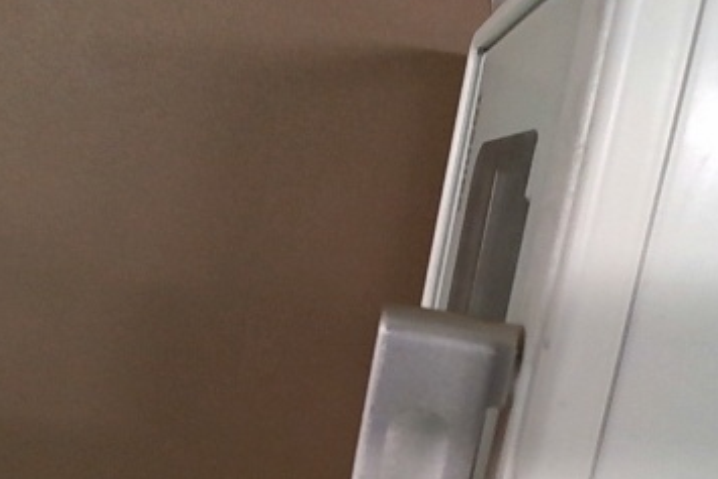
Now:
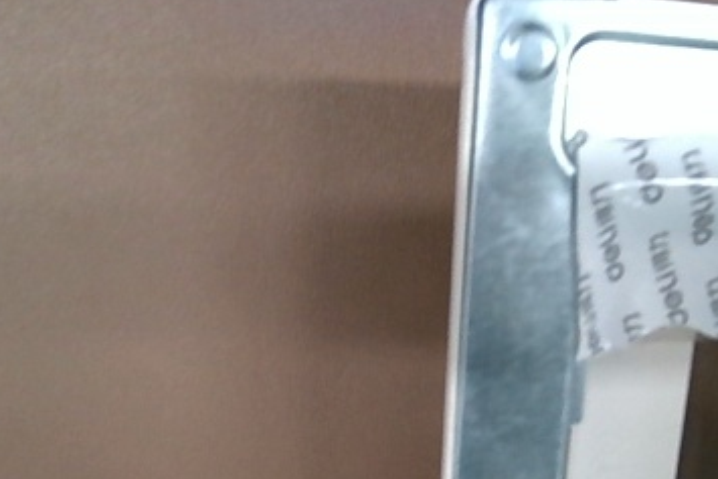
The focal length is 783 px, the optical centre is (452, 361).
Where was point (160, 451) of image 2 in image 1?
out of view
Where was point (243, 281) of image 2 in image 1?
out of view
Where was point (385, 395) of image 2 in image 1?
[6, 171]
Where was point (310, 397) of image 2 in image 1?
out of view
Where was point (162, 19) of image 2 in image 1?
out of view
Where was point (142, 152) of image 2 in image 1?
out of view
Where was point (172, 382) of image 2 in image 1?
out of view
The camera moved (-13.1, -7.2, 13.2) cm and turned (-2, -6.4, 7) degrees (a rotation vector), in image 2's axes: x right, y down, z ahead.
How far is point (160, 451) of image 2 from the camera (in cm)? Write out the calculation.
In image 1: out of view, so can't triangulate
Depth by eye ≈ 18.1 cm
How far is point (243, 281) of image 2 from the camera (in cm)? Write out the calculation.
In image 1: out of view, so can't triangulate
Depth by eye ≈ 17.3 cm
